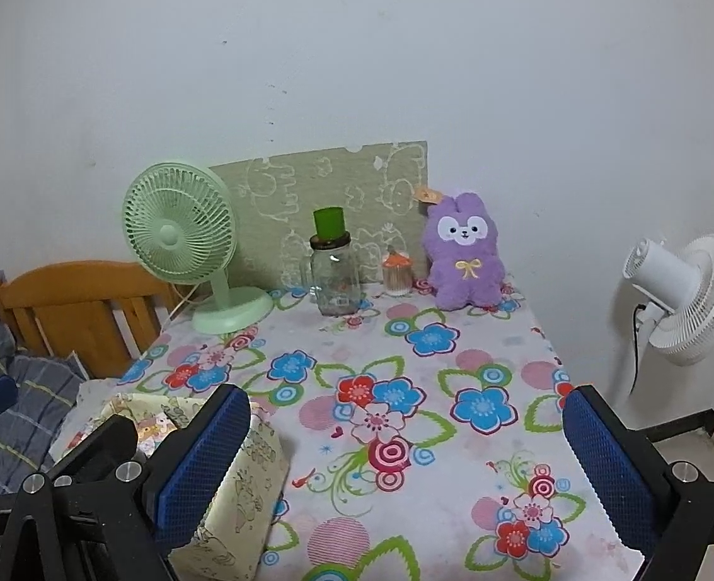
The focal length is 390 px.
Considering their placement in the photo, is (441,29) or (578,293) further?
(578,293)

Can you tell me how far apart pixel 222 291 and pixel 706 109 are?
116.7 cm

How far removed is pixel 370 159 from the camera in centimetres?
72.6

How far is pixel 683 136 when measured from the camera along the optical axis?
59.7 cm

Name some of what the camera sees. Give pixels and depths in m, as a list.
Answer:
- purple plush bunny (464, 251): 0.655 m
- white fan (689, 298): 0.551 m
- pale yellow fabric box (245, 497): 0.286 m

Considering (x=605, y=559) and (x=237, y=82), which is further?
(x=237, y=82)

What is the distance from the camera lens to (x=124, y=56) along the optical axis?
657 millimetres

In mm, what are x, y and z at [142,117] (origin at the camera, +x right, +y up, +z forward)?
(-499, 380, 718)

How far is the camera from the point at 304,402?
0.500m

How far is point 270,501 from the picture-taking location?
331 millimetres

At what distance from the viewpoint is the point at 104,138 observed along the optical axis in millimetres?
742

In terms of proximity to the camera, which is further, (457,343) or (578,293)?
(578,293)

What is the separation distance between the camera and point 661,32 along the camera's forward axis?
1.654 feet

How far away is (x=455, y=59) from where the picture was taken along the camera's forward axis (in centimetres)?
62.2

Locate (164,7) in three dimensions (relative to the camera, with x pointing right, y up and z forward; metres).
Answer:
(-0.448, 0.604, 0.606)

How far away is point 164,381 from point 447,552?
1.628ft

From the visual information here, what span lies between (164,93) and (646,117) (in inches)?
41.46

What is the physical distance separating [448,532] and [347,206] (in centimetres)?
62.1
